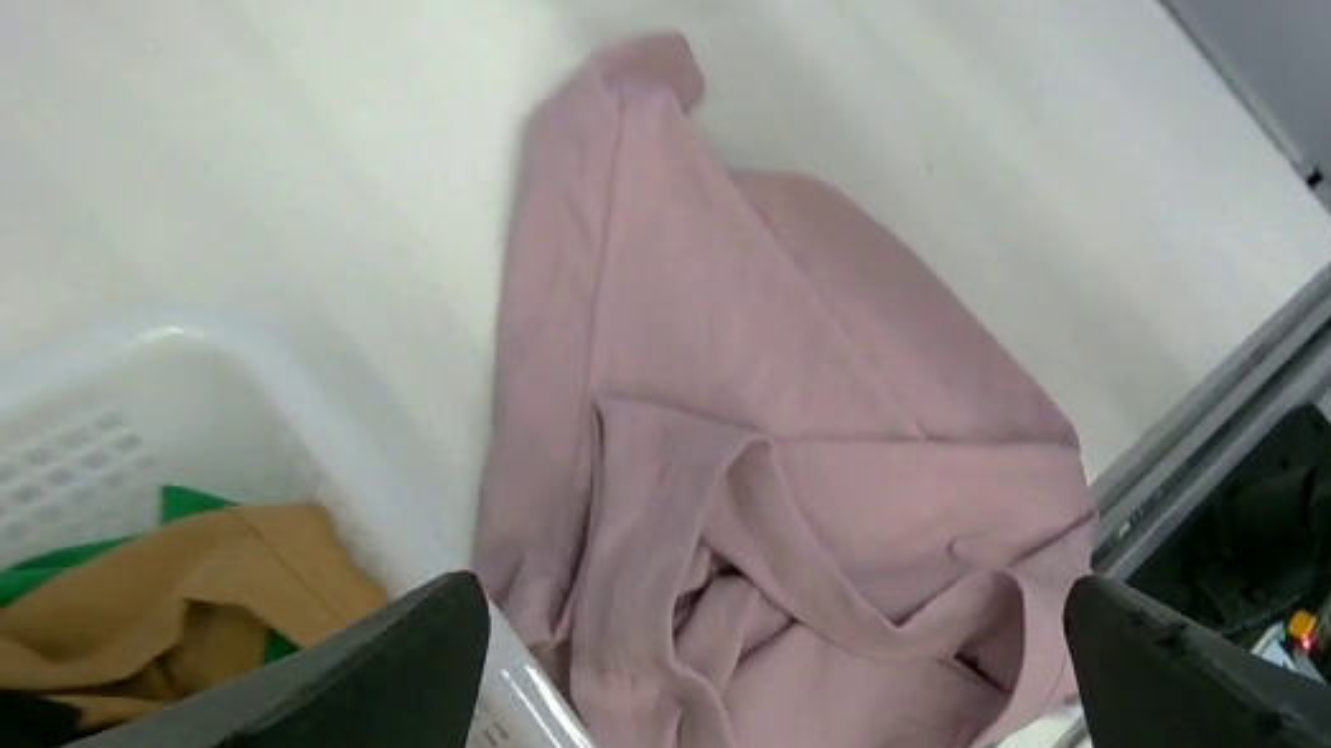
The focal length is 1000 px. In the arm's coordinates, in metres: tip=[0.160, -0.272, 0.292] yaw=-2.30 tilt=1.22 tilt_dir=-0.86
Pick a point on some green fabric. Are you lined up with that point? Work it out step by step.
Green fabric: at (6, 586)
Going straight down, the gripper lands at: (559, 732)
Offset right in the picture ≈ -0.174 m
Offset up in the picture ≈ 0.031 m
Picture right, in the arm's axes = (cos(yaw), sin(yaw)) = (cos(-2.30), sin(-2.30)) = (-0.666, -0.746)
Picture up, in the arm's axes = (-sin(yaw), cos(yaw)) = (0.746, -0.666)
Move = offset right · picture right + offset up · picture up = -0.174 · (-0.666, -0.746) + 0.031 · (0.746, -0.666) = (0.139, 0.109) m
Target = tip + move = (0.160, -0.272) + (0.139, 0.109) = (0.299, -0.163) m
Distance to move = √(0.139² + 0.109²) = 0.177 m
Lined up (within 0.02 m)? 0.177 ≥ 0.02, so no
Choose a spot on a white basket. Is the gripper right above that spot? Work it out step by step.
White basket: at (192, 400)
Going straight down, the gripper lands at: (559, 732)
Offset right in the picture ≈ -0.133 m
Offset up in the picture ≈ 0.092 m
Picture right, in the arm's axes = (cos(yaw), sin(yaw)) = (cos(-2.30), sin(-2.30)) = (-0.666, -0.746)
Picture up, in the arm's axes = (-sin(yaw), cos(yaw)) = (0.746, -0.666)
Move = offset right · picture right + offset up · picture up = -0.133 · (-0.666, -0.746) + 0.092 · (0.746, -0.666) = (0.157, 0.038) m
Target = tip + move = (0.160, -0.272) + (0.157, 0.038) = (0.317, -0.234) m
Distance to move = √(0.157² + 0.038²) = 0.162 m
Lined up (within 0.02 m)? 0.162 ≥ 0.02, so no
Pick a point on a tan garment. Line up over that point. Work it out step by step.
Tan garment: at (169, 616)
Going straight down, the gripper lands at: (559, 732)
Offset right in the picture ≈ -0.122 m
Offset up in the picture ≈ 0.020 m
Picture right, in the arm's axes = (cos(yaw), sin(yaw)) = (cos(-2.30), sin(-2.30)) = (-0.666, -0.746)
Picture up, in the arm's axes = (-sin(yaw), cos(yaw)) = (0.746, -0.666)
Move = offset right · picture right + offset up · picture up = -0.122 · (-0.666, -0.746) + 0.020 · (0.746, -0.666) = (0.096, 0.078) m
Target = tip + move = (0.160, -0.272) + (0.096, 0.078) = (0.256, -0.194) m
Distance to move = √(0.096² + 0.078²) = 0.124 m
Lined up to begin with (within 0.02 m)? 0.124 ≥ 0.02, so no
